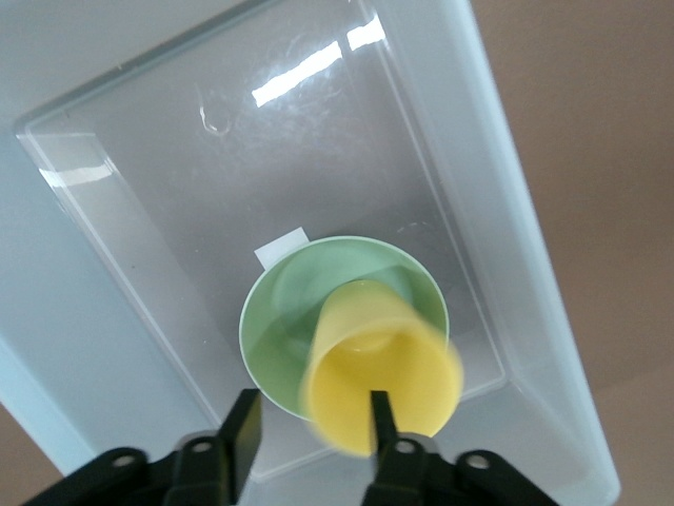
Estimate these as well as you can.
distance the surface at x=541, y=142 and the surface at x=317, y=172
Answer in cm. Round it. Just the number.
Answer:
14
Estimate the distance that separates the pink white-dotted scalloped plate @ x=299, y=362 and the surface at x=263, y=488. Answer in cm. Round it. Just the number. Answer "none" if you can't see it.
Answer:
none
